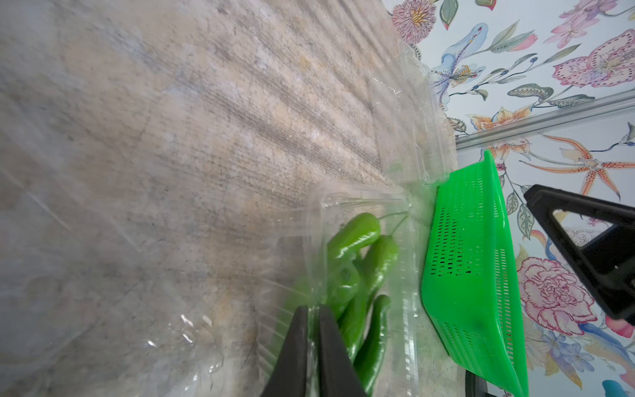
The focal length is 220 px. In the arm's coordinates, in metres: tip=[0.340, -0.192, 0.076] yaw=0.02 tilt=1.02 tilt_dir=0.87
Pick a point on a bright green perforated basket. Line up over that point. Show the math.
Bright green perforated basket: pixel (470, 296)
Going straight down, the gripper lands at: (237, 297)
Offset right in the picture ≈ 0.274 m
Offset up in the picture ≈ -0.027 m
Picture right, in the arm's axes = (cos(yaw), sin(yaw)) = (cos(0.02), sin(0.02)) = (1.000, 0.020)
Picture up, in the arm's axes = (-sin(yaw), cos(yaw)) = (-0.020, 1.000)
Move = offset right · picture right + offset up · picture up = 0.274 · (1.000, 0.020) + (-0.027) · (-0.020, 1.000) = (0.275, -0.022) m
Target = tip + move = (0.340, -0.192) + (0.275, -0.022) = (0.615, -0.214) m
Distance to move = √(0.275² + (-0.022)²) = 0.276 m
Lined up before moving (within 0.02 m)? 0.276 ≥ 0.02, so no
